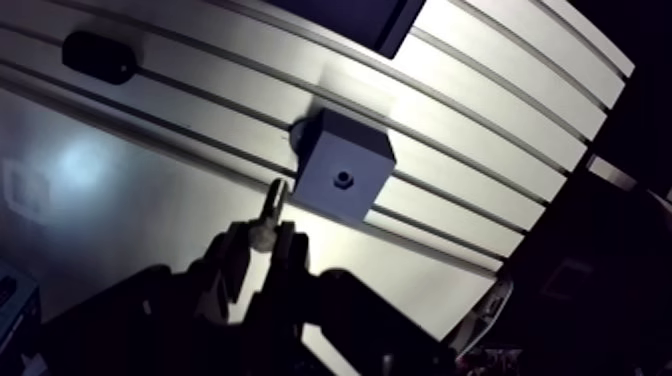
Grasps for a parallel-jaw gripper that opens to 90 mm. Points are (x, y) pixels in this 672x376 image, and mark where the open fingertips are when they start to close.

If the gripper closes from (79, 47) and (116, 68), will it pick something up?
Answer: No

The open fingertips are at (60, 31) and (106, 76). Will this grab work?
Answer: No

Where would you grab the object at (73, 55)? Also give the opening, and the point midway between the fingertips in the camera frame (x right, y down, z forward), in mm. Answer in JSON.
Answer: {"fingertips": [[91, 83], [104, 31]], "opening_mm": 63, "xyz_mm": [-263, -158, 351]}

